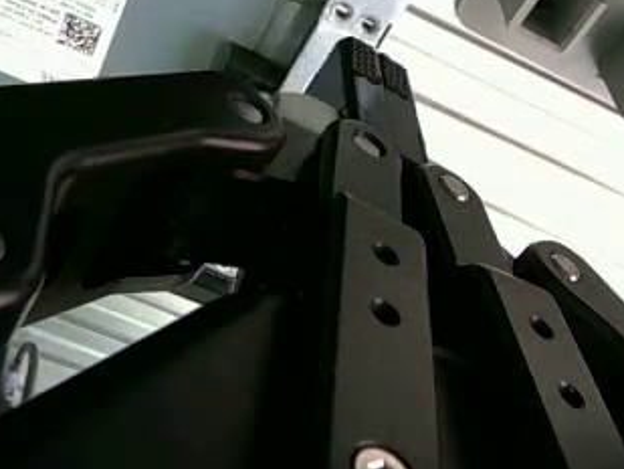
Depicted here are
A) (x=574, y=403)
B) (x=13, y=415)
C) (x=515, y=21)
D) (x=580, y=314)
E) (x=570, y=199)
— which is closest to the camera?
(x=13, y=415)

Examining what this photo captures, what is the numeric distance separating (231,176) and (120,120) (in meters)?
0.02

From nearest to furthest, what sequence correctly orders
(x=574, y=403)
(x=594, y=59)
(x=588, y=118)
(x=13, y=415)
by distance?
(x=13, y=415) → (x=574, y=403) → (x=594, y=59) → (x=588, y=118)

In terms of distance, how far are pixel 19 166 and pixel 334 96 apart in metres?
0.08

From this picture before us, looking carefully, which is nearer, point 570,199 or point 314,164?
point 314,164

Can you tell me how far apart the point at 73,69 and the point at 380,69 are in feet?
0.33

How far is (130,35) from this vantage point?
0.21m

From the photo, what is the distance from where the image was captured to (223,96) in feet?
0.36

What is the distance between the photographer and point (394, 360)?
79mm

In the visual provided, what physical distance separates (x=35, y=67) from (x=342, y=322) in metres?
0.17

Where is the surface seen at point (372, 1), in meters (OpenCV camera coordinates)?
(0.014, -0.055, 0.183)

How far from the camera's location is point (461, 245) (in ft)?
0.37

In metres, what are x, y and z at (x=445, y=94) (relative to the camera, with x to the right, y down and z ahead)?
(0.066, -0.070, 0.392)

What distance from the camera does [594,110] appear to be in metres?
0.39

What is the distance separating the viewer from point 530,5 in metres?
0.31

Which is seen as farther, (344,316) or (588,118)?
(588,118)

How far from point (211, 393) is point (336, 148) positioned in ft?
0.16

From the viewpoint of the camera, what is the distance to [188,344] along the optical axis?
8.0 centimetres

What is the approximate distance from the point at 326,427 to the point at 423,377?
0.049 ft

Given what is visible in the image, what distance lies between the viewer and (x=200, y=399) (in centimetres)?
7.5

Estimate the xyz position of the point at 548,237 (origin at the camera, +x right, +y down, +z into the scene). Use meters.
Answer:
(0.131, 0.001, 0.446)

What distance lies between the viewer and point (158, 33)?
207mm
